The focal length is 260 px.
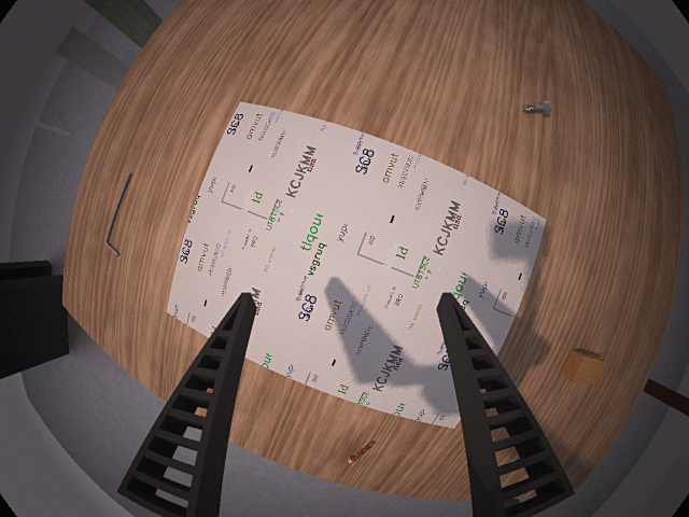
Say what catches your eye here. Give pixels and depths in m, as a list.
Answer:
- block [582,367]: 0.162 m
- bolt [360,453]: 0.194 m
- hex key [115,213]: 0.206 m

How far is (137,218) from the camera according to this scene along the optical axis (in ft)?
0.675

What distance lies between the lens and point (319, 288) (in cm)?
19.6

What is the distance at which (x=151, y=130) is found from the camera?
0.663 ft

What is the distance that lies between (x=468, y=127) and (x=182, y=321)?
0.309 metres

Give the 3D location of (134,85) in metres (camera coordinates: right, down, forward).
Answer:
(-0.273, -0.224, 0.203)

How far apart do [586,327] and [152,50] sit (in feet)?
2.056

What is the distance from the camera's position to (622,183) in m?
0.170

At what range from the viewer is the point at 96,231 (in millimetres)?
212

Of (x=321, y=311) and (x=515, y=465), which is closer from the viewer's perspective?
(x=515, y=465)

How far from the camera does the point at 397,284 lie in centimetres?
19.2

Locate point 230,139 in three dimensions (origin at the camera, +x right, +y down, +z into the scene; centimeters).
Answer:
(-10.0, -10.4, 19.6)

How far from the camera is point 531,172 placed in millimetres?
181

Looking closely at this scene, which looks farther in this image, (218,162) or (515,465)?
(218,162)

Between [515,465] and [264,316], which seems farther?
[264,316]

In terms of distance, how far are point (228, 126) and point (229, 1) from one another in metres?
0.216

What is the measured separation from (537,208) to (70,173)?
271.4 centimetres

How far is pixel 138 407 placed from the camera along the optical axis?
1202 millimetres
